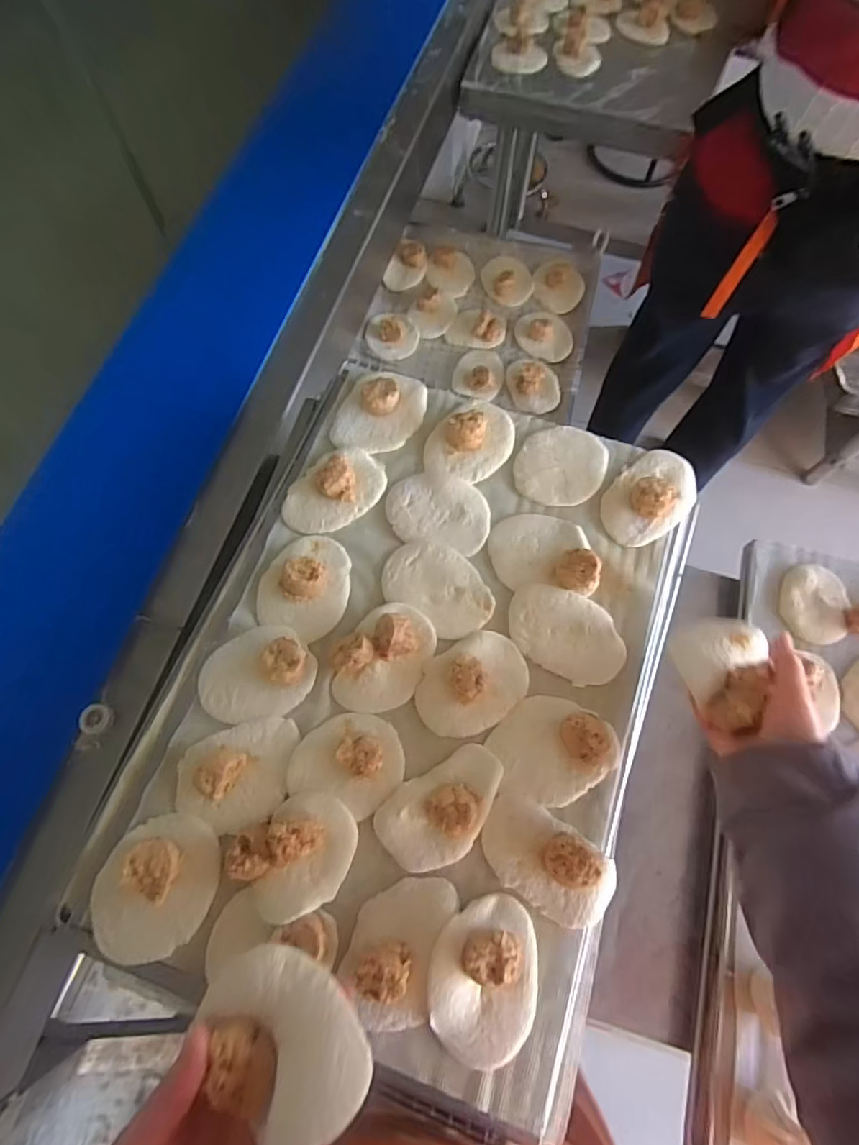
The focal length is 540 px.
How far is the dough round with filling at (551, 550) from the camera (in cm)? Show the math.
Opposite edges: (489, 561), (601, 561)
True span ≈ 10.9 cm
Apparent span = 601 - 489 = 112 px
Depth = focal length × true span / apparent span = 540 × 10.9 / 112 = 52.6 cm
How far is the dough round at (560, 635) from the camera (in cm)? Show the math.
Opposite edges: (509, 603), (624, 663)
True span ≈ 12.3 cm
Apparent span = √((624 - 509)² + (663 - 603)²) = 130 px
Depth = focal length × true span / apparent span = 540 × 12.3 / 130 = 51.1 cm
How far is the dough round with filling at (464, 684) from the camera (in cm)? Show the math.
Opposite edges: (421, 720), (521, 654)
True span ≈ 10.8 cm
Apparent span = √((521 - 421)² + (720 - 654)²) = 120 px
Depth = focal length × true span / apparent span = 540 × 10.8 / 120 = 48.6 cm
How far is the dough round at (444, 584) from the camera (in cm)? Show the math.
Opposite edges: (390, 554), (488, 622)
True span ≈ 11.6 cm
Apparent span = √((488 - 390)² + (622 - 554)²) = 119 px
Depth = focal length × true span / apparent span = 540 × 11.6 / 119 = 52.6 cm
